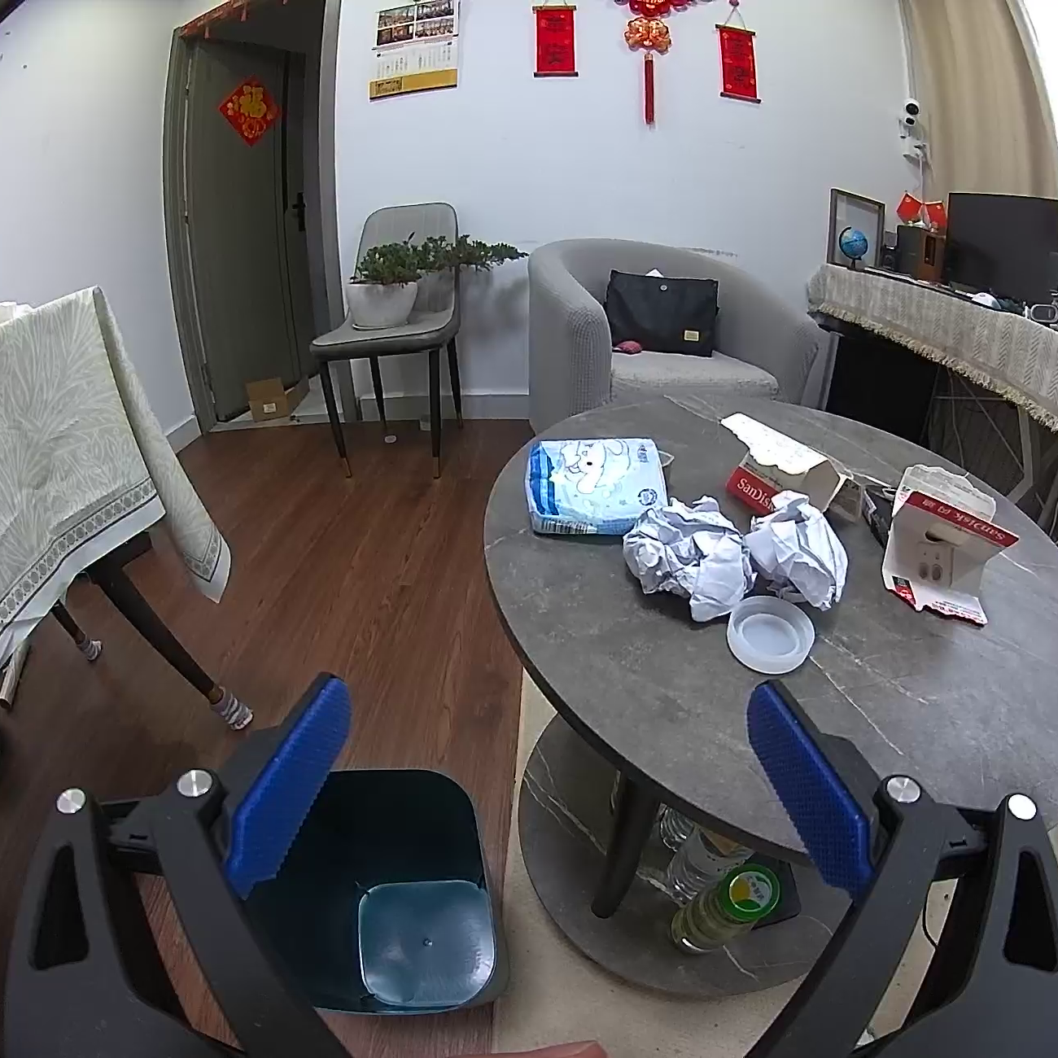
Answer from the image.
A list of the two items meant to run from right to left was accidentally written left to right. Which item heads that mistaken list, the blue tissue pack or the potted plant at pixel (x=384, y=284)?
the potted plant

For the potted plant and the blue tissue pack to be equally far from the camera by moving only the potted plant, should the potted plant go toward the camera or away from the camera?
toward the camera

In a mirror-image copy of this photo, is the potted plant to the right or left of the blue tissue pack?
right

